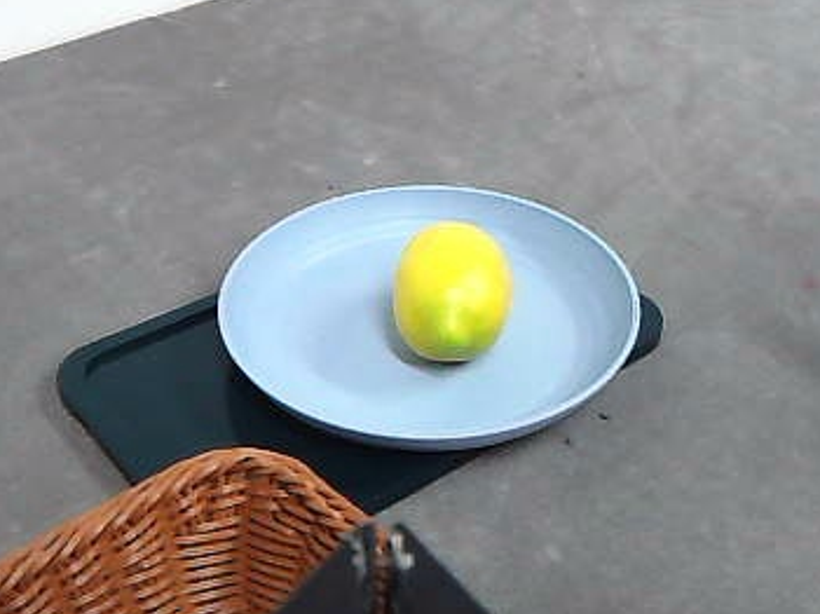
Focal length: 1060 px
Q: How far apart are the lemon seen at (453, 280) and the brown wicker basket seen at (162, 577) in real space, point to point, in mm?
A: about 188 millimetres
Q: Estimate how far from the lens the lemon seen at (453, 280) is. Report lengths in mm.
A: about 481 millimetres
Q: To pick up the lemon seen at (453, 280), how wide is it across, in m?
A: about 0.055 metres
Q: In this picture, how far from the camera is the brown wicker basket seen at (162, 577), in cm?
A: about 37.9 centimetres
